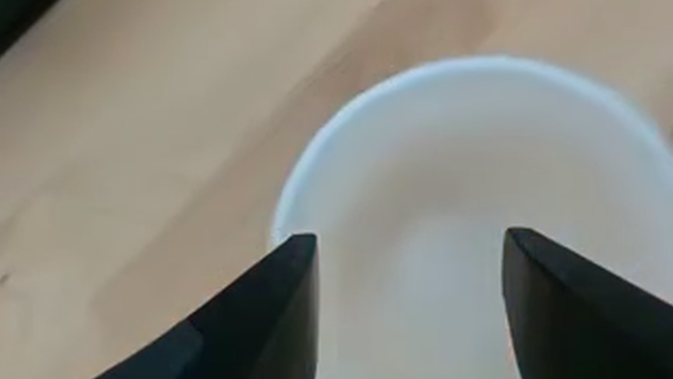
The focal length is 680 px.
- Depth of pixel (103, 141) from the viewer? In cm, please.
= 24.7
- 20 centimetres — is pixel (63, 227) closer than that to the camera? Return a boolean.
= false
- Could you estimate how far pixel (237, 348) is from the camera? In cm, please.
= 6.9
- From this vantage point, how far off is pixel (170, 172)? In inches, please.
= 9.5
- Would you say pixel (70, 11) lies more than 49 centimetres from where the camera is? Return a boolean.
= false
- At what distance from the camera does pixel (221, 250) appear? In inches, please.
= 9.3
